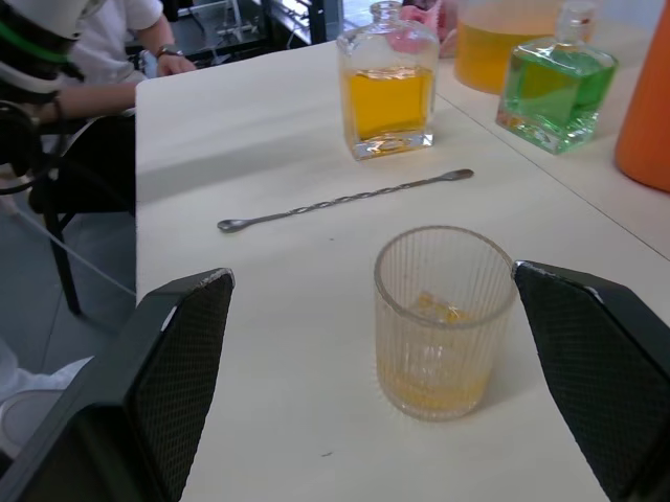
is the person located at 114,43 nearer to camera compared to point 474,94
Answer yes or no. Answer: no
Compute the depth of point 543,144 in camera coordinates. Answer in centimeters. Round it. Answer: Looks like 43 cm.
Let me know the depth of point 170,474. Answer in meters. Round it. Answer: Its depth is about 0.07 m.
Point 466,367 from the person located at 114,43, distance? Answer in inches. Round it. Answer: Close to 43 in.
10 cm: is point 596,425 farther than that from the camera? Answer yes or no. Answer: no
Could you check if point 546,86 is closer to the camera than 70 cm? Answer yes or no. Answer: yes
